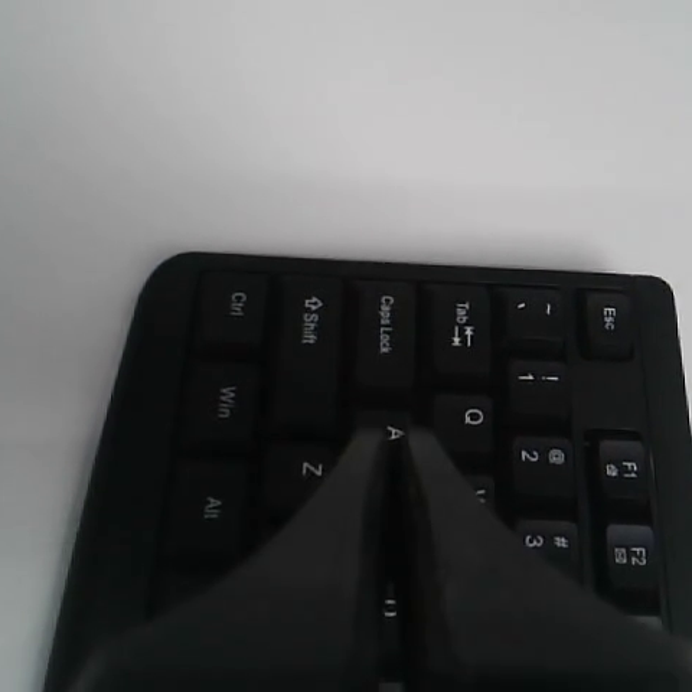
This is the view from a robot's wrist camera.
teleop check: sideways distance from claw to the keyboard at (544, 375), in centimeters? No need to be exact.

right: 4

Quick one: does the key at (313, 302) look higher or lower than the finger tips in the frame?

higher

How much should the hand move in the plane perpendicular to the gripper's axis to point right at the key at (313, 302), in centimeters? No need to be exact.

left: 2, then up: 2

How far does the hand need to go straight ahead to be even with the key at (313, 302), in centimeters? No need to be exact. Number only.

7

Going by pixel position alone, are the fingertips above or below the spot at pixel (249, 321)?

below

